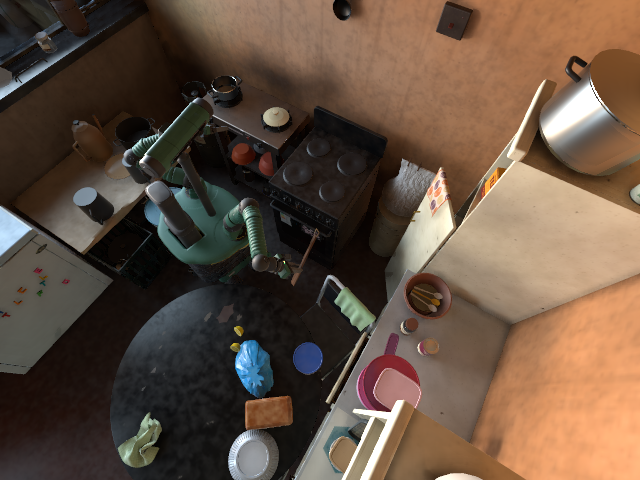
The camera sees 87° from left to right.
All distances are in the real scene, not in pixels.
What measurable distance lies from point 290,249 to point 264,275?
31.0 cm

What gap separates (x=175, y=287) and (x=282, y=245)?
3.002 ft

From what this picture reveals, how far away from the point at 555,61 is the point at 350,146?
3.770 feet

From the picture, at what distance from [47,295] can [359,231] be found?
90.19 inches

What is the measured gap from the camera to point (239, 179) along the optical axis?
3.00 m

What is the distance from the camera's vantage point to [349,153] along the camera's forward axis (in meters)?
2.18

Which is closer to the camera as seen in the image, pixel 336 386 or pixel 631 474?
pixel 631 474

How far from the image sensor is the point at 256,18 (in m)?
2.02

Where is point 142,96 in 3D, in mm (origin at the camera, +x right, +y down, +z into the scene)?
(-1492, -1206, 2824)

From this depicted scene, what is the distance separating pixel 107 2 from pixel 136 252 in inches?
71.61

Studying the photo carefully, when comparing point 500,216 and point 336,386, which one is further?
point 336,386

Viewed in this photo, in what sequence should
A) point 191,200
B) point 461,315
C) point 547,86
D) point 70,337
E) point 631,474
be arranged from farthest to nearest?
1. point 70,337
2. point 191,200
3. point 461,315
4. point 547,86
5. point 631,474

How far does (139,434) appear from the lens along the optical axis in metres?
1.59

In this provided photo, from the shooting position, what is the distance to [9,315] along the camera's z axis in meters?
2.01

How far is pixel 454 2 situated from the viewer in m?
1.40

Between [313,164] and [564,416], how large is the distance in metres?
1.72

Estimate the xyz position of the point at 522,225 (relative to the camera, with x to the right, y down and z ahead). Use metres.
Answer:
(0.706, -0.051, 1.171)

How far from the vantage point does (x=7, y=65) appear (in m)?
2.11

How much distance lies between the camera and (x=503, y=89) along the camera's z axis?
1.57 metres

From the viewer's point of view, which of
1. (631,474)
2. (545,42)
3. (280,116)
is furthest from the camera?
(280,116)

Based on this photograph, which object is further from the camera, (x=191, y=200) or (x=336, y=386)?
(x=191, y=200)

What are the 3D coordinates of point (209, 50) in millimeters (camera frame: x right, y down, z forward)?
(-815, -1397, 2477)

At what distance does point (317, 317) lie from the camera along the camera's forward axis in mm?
2129
